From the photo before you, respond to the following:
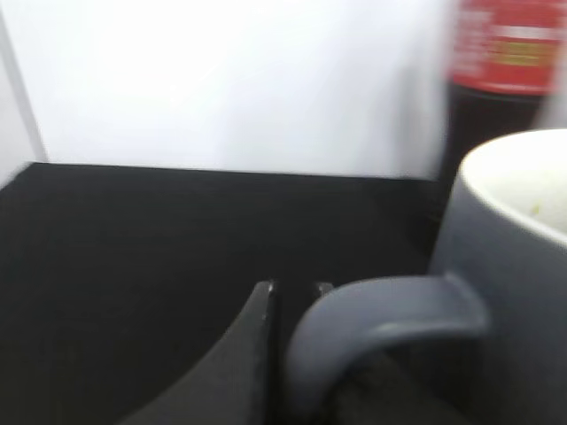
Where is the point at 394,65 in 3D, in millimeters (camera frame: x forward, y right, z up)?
(327, 83, 98)

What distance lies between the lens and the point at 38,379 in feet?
0.657

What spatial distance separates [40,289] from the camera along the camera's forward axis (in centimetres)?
25.3

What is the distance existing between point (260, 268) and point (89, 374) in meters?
0.107

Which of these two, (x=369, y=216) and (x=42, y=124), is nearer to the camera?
(x=369, y=216)

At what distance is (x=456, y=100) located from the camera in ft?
0.746

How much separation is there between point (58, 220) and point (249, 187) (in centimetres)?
14.2

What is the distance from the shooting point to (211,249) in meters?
0.285

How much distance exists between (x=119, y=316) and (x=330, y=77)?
22.3 cm

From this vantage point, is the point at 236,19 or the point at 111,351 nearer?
the point at 111,351

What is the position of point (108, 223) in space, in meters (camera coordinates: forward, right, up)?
(0.312, -0.125, -0.018)

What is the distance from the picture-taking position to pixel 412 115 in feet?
1.129

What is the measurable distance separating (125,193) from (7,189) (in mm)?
97

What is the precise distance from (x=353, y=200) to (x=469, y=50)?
0.490 ft

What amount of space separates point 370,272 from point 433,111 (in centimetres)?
15.0

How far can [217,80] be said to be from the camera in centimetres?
34.4

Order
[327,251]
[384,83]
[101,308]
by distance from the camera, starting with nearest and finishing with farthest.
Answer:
[101,308]
[327,251]
[384,83]

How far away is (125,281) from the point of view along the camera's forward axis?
0.259 metres

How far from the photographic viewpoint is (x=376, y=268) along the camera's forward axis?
0.268 metres

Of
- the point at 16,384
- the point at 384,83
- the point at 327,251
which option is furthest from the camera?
the point at 384,83

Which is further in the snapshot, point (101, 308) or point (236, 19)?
point (236, 19)

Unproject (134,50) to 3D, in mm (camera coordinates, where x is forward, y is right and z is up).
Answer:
(340, -116, 114)

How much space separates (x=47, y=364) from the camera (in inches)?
8.18
